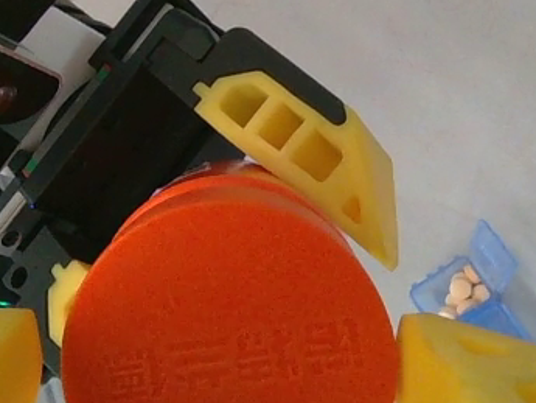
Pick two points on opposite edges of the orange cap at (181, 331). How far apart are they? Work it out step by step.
Actual span ≈ 4.6 cm
Edge pixels: (66, 331), (392, 331)
Span in the image = 392 - 66 = 326 px
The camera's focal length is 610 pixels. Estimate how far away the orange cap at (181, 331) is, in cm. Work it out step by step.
Depth = focal length · actual span / span in the image = 610 · 4.6 / 326 = 8.6 cm
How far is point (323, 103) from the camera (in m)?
0.15
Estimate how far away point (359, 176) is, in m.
0.15
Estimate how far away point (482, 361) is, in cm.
7.4
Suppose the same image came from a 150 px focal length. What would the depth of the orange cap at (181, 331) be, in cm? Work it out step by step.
Depth = focal length · actual span / span in the image = 150 · 4.6 / 326 = 2.1 cm
